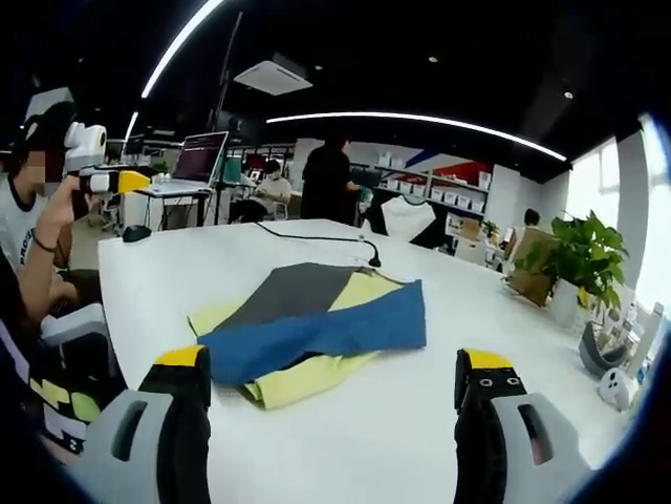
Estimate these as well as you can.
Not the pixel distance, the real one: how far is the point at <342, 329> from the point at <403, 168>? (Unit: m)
approx. 5.561 metres
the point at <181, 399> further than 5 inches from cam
no
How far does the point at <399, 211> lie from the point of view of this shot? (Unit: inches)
approx. 47.7 inches
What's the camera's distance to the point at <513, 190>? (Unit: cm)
approx. 360.1 centimetres
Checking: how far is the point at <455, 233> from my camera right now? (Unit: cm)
approx. 272.1 centimetres
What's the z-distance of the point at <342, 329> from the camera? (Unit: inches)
approx. 10.6 inches
